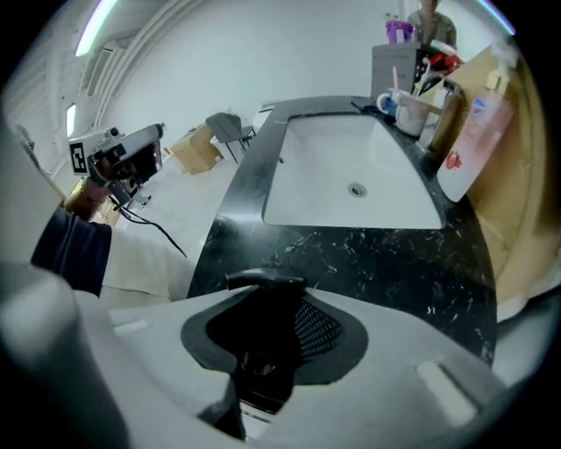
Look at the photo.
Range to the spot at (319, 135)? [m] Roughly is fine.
About 0.39 m
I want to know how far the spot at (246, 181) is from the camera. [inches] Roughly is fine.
About 10 in
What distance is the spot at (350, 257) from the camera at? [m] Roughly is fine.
About 0.14 m
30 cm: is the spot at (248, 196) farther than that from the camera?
No
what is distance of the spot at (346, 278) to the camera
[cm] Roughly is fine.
About 13 cm
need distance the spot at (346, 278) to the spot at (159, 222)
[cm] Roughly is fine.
About 261 cm
